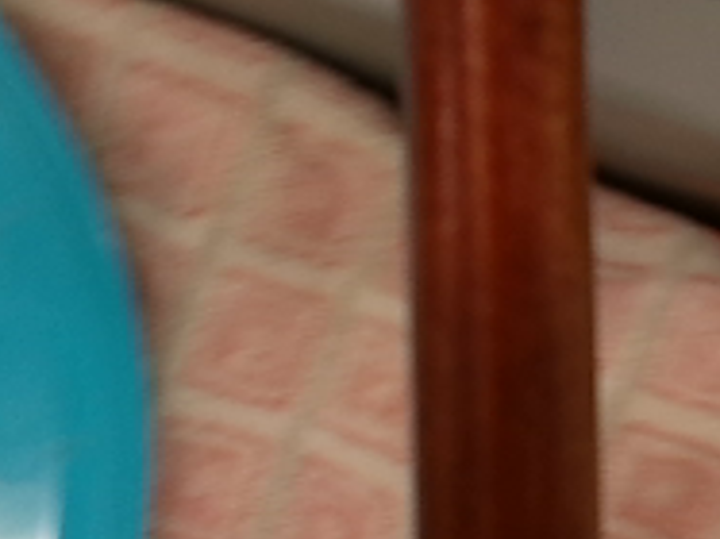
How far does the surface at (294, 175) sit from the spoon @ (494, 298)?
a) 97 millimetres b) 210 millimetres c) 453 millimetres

a)

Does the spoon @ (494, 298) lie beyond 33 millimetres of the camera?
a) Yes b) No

a)

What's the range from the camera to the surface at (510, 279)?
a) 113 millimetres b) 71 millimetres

b)

